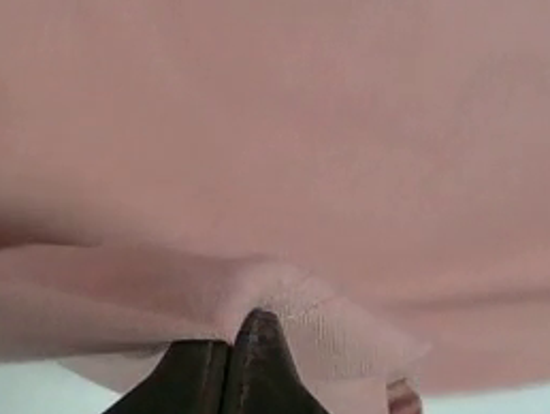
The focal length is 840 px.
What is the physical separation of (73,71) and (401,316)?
0.611ft

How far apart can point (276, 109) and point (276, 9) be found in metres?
0.036

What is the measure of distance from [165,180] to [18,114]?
0.187 feet

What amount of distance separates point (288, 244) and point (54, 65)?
119 mm

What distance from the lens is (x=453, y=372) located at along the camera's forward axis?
39.8 cm

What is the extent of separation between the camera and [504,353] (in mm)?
409

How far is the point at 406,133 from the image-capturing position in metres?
0.348

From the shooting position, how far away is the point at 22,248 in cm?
26.5

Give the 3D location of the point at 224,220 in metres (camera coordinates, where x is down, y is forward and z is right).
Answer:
(0.005, 0.312, -0.019)

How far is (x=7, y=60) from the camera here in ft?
0.825

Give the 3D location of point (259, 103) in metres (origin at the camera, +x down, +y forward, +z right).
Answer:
(-0.037, 0.304, -0.006)

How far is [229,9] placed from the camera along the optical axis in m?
0.287

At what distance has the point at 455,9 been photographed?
34.1 centimetres

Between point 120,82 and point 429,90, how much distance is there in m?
0.136

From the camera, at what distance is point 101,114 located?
0.273 m

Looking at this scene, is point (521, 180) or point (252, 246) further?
point (521, 180)

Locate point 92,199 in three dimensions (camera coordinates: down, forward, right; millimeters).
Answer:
(-2, 279, -61)

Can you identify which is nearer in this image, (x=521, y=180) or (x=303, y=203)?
(x=303, y=203)

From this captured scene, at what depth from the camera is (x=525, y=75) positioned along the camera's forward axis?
0.376 m

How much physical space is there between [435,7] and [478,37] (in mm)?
28
